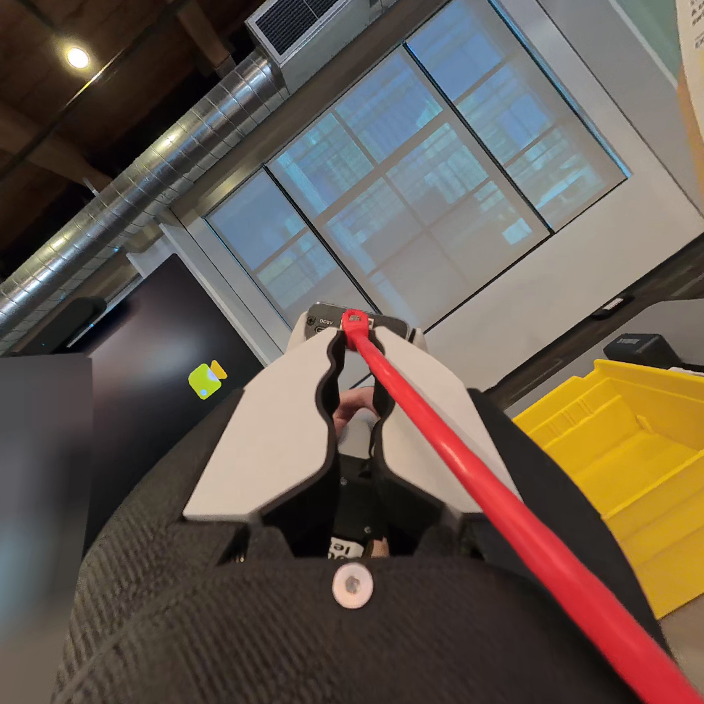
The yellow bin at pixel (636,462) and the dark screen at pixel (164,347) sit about 1.68 m from each other.
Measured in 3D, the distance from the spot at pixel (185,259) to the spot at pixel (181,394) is 1.49 m.
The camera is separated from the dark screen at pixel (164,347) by 1.57 m.
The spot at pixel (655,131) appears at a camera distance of 2.48 m.
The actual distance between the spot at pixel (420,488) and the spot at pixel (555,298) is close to 3.21 m.
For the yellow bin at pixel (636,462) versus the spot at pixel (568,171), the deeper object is the spot at pixel (568,171).
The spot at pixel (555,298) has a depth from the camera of 2.76 m.
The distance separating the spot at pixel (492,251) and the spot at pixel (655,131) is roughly 1.39 m.
